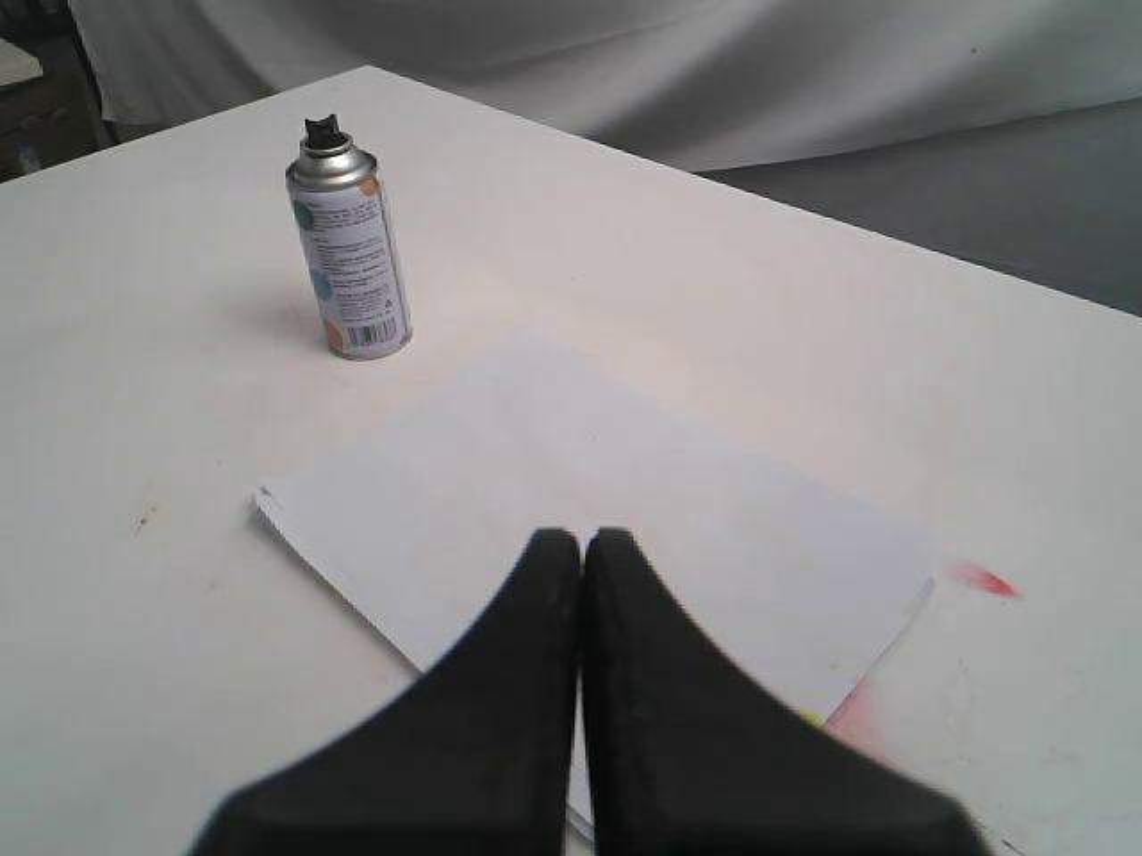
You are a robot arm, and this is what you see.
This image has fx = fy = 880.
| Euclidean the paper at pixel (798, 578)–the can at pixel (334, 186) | 35cm |
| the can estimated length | 16cm |
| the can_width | 6cm |
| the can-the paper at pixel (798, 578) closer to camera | The paper |
